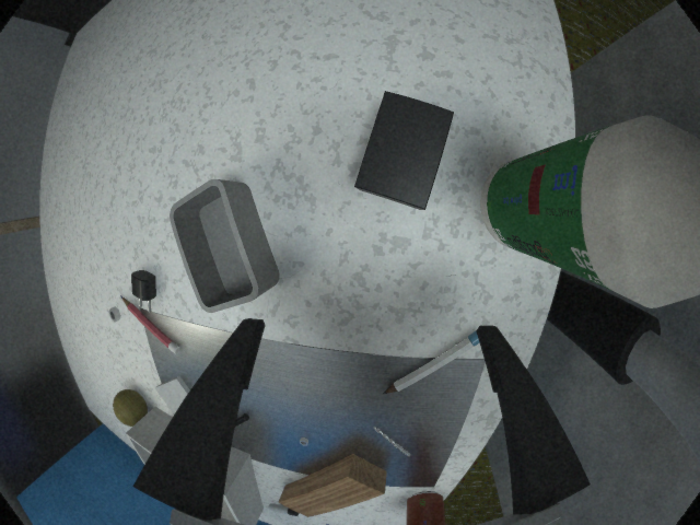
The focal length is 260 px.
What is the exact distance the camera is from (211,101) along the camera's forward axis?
19.2 cm

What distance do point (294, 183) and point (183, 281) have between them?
6.33 inches

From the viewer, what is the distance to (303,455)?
261 mm

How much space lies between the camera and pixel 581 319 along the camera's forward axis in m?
0.243

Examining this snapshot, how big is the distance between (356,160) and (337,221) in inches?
1.94

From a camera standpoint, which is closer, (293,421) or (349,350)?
(349,350)

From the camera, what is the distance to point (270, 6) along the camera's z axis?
162mm

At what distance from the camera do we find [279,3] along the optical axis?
6.32 inches

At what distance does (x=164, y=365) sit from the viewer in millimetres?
271

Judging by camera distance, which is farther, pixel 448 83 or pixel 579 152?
pixel 448 83

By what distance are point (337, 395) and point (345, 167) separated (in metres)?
0.205

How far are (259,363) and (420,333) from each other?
0.158 m

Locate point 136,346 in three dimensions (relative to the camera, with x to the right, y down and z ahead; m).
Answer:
(-0.317, 0.124, 0.280)

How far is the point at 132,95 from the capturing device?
20.3 cm

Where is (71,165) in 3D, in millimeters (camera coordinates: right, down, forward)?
(-499, -173, 248)

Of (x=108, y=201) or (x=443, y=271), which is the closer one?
(x=443, y=271)

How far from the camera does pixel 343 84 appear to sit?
0.571 ft
